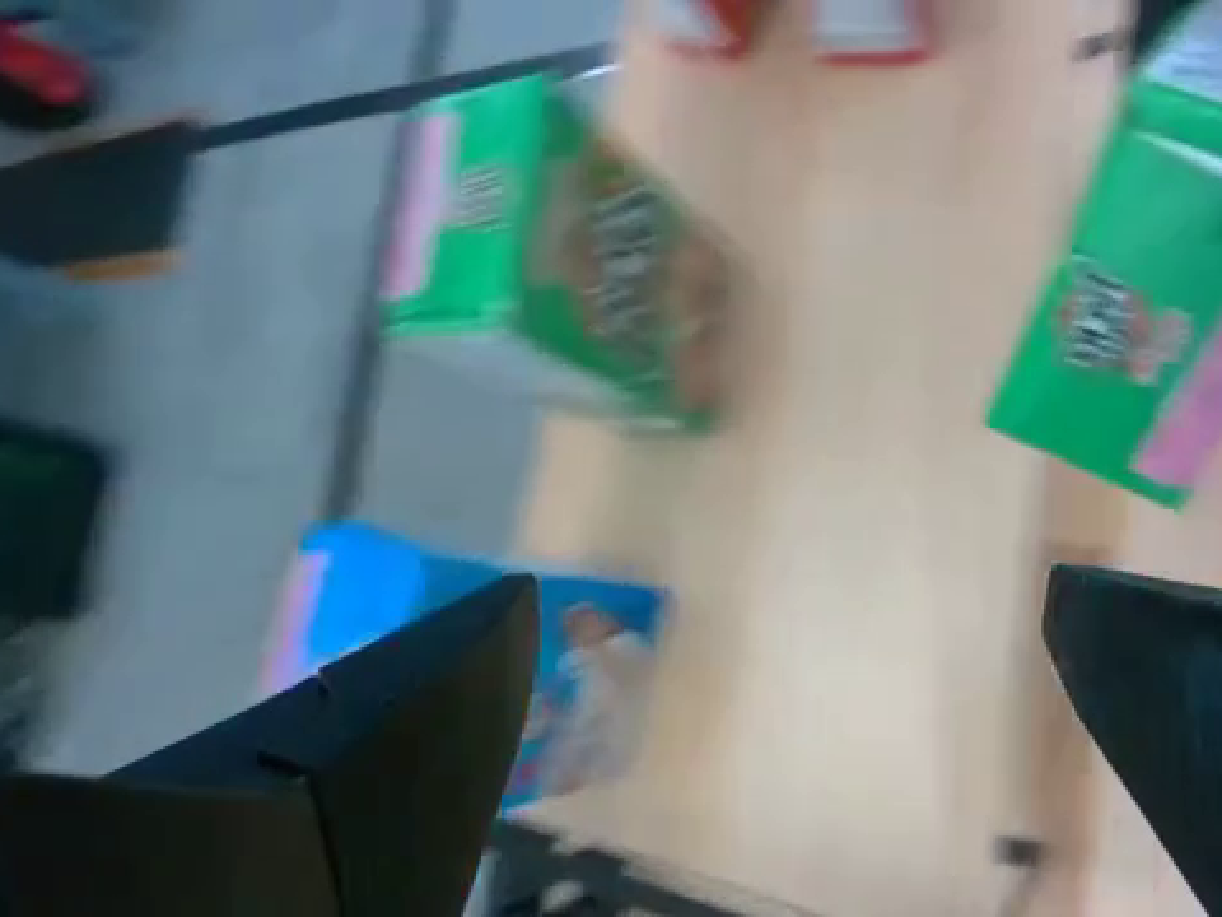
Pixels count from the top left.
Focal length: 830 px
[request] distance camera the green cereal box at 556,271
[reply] 8.9 inches
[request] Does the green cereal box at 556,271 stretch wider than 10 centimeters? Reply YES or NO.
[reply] NO
